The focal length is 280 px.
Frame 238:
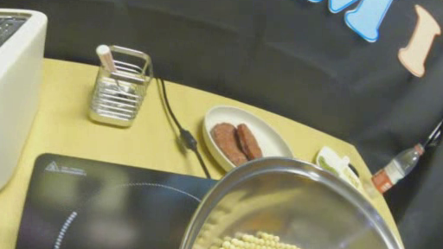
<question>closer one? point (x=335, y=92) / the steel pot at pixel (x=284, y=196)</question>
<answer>The steel pot at pixel (x=284, y=196), it seems.</answer>
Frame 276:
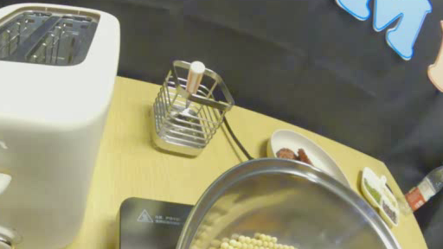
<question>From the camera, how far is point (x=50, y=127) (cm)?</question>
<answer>About 10.2 cm from the camera.</answer>
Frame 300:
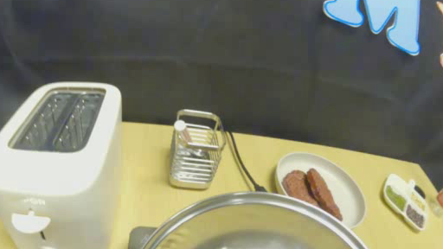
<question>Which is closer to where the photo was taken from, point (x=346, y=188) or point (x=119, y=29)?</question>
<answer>Point (x=119, y=29) is the nearer one.</answer>
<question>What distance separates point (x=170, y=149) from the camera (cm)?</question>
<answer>50.1 cm.</answer>
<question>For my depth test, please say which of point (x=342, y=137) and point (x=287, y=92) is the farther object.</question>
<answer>The more distant is point (x=342, y=137).</answer>
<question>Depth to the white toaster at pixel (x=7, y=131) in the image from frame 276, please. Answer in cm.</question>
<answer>Approximately 9.1 cm.</answer>
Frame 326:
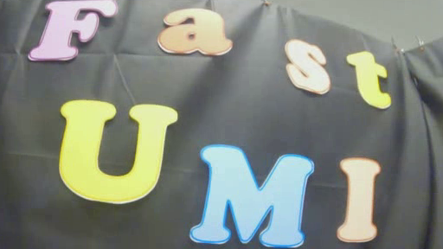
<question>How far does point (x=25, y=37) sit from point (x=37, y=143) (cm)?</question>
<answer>Best guess: 45.5 cm.</answer>
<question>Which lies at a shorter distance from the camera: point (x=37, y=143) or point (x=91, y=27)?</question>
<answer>Point (x=37, y=143), it seems.</answer>
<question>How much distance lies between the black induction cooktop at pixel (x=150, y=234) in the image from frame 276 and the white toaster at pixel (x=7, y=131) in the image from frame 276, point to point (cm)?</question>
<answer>Roughly 15.7 cm.</answer>
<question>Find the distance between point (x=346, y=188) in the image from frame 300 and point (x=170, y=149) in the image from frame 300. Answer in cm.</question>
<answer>39.8 cm</answer>
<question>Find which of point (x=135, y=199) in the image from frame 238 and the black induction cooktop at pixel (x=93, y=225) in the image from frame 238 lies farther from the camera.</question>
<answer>That would be point (x=135, y=199) in the image from frame 238.</answer>
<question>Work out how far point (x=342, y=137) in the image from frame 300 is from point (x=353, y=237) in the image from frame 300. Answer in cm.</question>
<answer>Looks like 53.5 cm.</answer>
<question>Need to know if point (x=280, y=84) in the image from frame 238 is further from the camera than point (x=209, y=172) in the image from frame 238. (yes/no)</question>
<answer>Yes</answer>
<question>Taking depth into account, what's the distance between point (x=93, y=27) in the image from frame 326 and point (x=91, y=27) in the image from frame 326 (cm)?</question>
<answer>The distance is about 1.1 cm.</answer>
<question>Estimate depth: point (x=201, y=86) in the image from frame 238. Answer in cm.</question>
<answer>Maybe 68.2 cm.</answer>
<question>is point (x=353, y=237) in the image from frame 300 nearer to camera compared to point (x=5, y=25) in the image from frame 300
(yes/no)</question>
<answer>Yes</answer>
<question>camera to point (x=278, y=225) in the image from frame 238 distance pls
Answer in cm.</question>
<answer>That's 23.9 cm.</answer>
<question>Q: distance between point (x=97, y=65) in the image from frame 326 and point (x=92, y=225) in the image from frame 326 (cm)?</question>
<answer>54.9 cm or so.</answer>
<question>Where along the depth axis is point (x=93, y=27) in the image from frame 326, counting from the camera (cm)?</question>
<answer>Around 81.8 cm.</answer>
